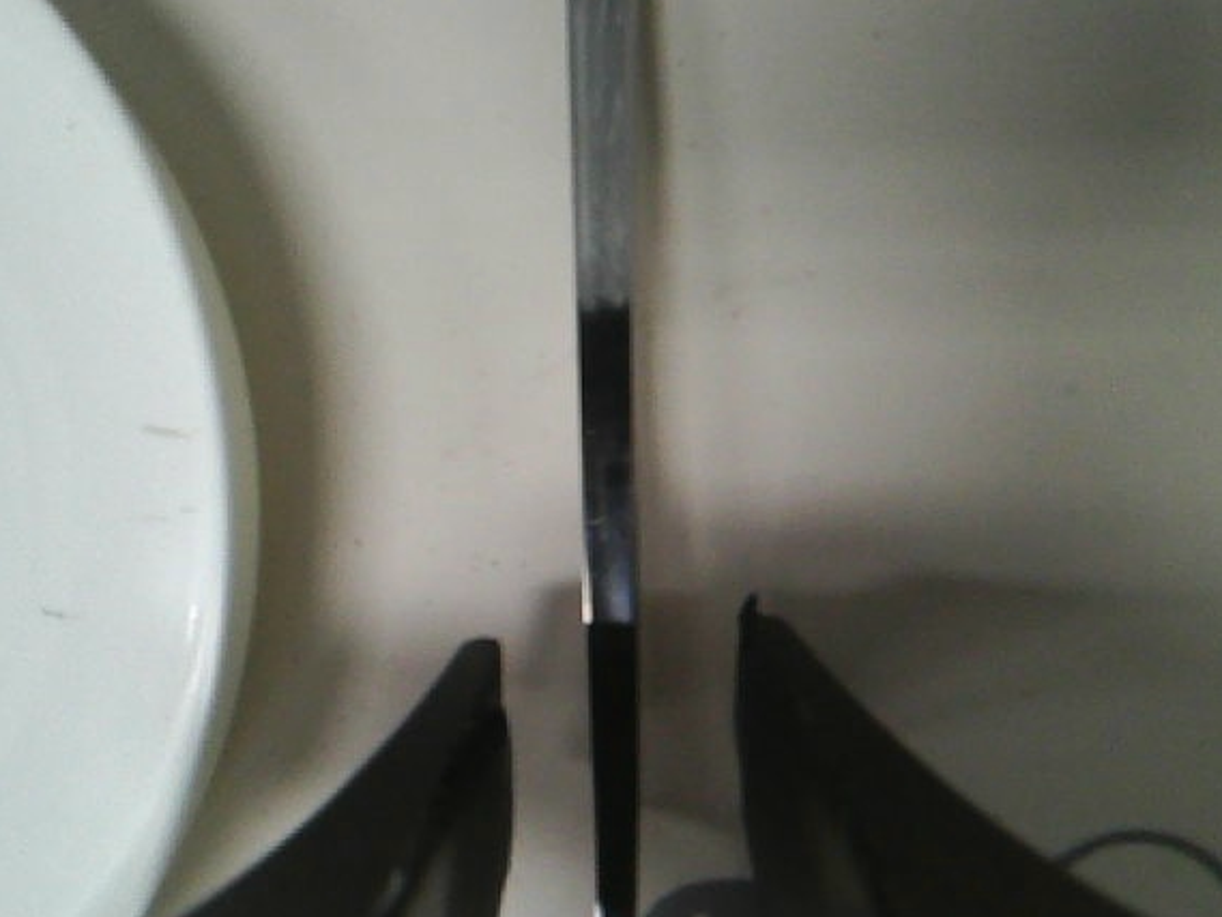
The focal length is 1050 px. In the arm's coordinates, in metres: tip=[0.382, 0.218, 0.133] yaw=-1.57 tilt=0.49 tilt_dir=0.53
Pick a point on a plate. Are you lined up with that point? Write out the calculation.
Plate: at (54, 469)
Where the gripper would land: (659, 687)
Gap right in the image ≈ -0.084 m
Gap up in the image ≈ 0.029 m
Image right, in the arm's axes = (cos(yaw), sin(yaw)) = (cos(-1.57), sin(-1.57)) = (0.001, -1.000)
Image up, in the arm's axes = (-sin(yaw), cos(yaw)) = (1.000, 0.001)
Move = gap right * image right + gap up * image up = -0.084 * (0.001, -1.000) + 0.029 * (1.000, 0.001) = (0.029, 0.084) m
New position = tip + move = (0.382, 0.218) + (0.029, 0.084) = (0.411, 0.302) m
Length of the move = sqrt(0.029^2 + 0.084^2) = 0.089 m
Lined up (within 0.02 m)? 0.089 >= 0.02, so no
